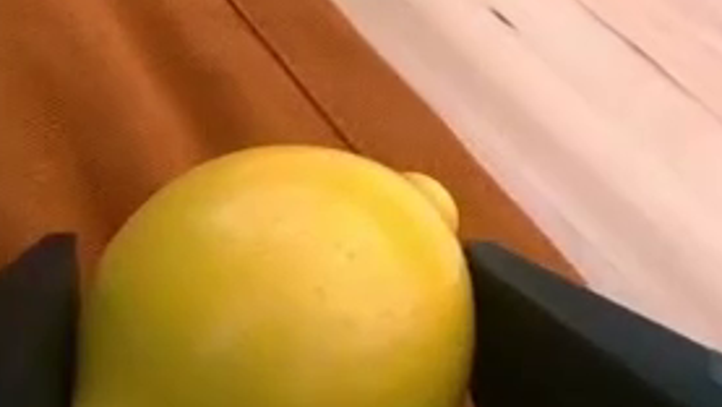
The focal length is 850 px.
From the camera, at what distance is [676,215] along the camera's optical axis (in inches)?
5.59

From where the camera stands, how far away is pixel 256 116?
13.1 centimetres

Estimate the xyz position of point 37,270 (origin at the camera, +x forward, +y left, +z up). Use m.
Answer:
(0.089, 0.036, -0.008)

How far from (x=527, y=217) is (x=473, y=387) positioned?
3.6cm

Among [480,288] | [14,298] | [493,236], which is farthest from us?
[493,236]

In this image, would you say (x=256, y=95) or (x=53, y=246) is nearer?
(x=53, y=246)

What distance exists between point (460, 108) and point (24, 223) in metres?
0.07

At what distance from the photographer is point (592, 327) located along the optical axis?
0.290 ft

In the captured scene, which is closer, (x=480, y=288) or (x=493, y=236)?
(x=480, y=288)

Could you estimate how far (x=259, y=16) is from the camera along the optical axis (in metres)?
0.14

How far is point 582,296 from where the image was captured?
3.80 inches

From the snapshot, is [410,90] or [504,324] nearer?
[504,324]

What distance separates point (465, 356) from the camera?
0.334ft

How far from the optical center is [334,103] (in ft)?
0.44

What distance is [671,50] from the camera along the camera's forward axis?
153 mm

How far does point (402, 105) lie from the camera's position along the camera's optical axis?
13.7cm

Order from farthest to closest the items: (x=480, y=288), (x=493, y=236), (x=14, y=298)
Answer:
(x=493, y=236) → (x=480, y=288) → (x=14, y=298)

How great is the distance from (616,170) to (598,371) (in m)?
0.07

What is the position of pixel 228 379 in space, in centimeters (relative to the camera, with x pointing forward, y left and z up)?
(8.8, 1.4, -1.8)

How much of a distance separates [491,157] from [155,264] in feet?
0.22

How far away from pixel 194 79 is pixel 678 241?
78mm

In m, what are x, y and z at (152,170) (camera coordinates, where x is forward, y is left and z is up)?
(0.123, 0.031, 0.005)
